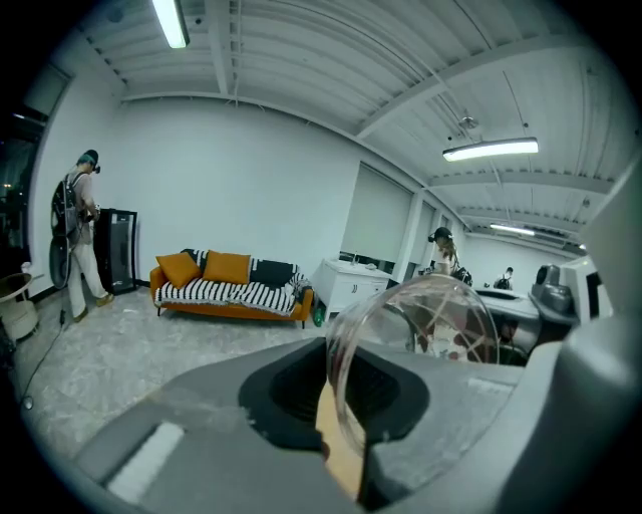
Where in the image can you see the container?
(431,321)

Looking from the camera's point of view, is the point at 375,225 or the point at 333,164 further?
the point at 375,225

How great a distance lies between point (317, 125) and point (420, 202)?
243.5 cm

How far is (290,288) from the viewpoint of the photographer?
1678 mm

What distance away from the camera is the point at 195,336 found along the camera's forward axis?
1.057 m

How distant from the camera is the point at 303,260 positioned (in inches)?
83.79

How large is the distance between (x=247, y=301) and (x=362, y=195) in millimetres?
2263

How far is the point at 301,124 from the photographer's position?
1658 mm

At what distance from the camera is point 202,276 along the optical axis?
1.499 m

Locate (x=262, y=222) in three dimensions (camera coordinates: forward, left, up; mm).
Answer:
(1810, 794, 493)

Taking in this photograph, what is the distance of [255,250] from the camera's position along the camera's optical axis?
6.094ft

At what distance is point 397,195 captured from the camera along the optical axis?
2.641 metres

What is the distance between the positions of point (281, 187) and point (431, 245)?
11.466ft

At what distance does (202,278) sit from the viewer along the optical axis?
1.422 metres

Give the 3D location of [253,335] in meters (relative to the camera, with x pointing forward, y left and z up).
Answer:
(1.360, 0.724, -0.756)

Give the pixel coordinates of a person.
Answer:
[76, 237]

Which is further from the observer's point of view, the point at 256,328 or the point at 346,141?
the point at 346,141

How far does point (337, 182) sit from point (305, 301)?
169.0 centimetres

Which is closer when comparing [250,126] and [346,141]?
[250,126]
